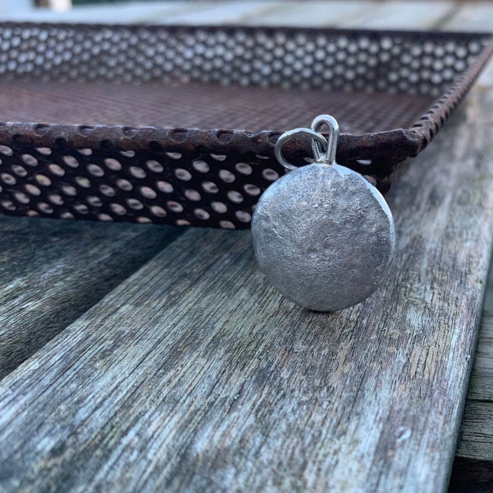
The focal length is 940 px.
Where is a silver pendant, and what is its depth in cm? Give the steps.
Pixel: (323, 228)
Opposite edges: (306, 128), (336, 309)
Size in pixels = √((336 - 306)² + (309 - 128)²) = 183 px
Actual size ≈ 2.8 cm
Depth = focal length × actual size / size in pixels = 940 × 2.8 / 183 = 14.4 cm
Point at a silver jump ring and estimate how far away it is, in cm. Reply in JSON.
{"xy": [293, 134], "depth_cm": 14.2}
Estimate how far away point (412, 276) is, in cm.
17.0
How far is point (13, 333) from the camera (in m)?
0.153
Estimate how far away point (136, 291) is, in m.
0.164
